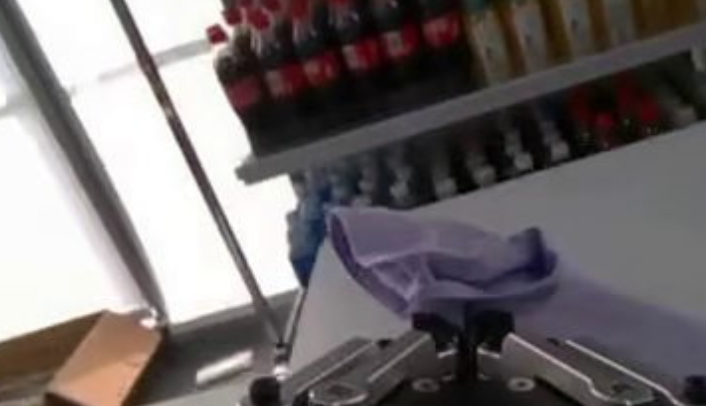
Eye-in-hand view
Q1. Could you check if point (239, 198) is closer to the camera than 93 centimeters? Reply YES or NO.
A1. NO

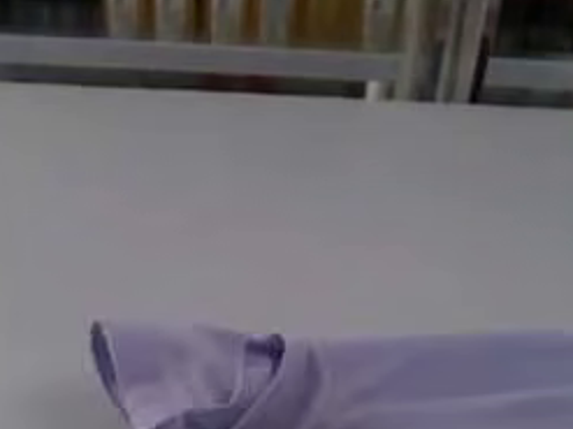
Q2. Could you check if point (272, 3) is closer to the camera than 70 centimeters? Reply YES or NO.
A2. NO

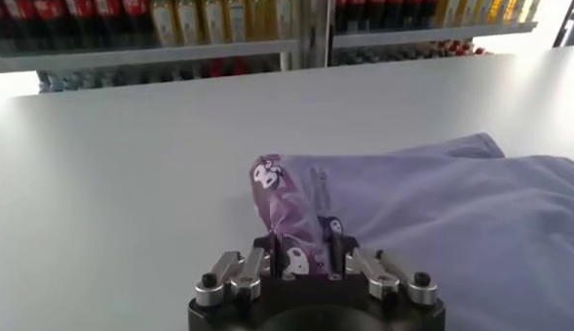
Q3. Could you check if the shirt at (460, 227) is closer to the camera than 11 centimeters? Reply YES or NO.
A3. NO

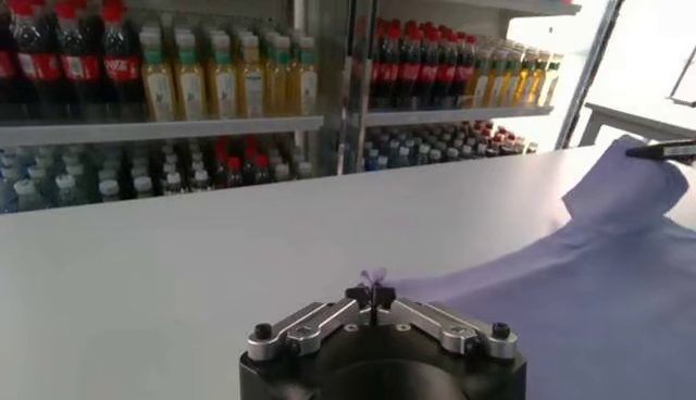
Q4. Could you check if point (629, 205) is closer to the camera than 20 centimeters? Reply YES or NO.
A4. NO

